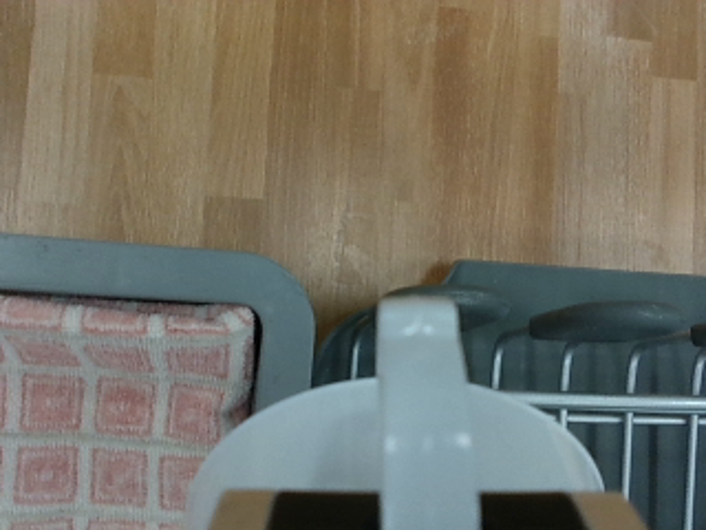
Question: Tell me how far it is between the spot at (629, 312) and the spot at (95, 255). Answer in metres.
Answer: 0.157 metres

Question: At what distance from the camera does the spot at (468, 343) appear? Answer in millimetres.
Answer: 312 millimetres

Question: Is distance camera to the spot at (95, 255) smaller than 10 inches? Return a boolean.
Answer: True

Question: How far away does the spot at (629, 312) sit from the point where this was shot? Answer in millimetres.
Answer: 201 millimetres

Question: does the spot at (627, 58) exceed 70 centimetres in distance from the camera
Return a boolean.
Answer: False

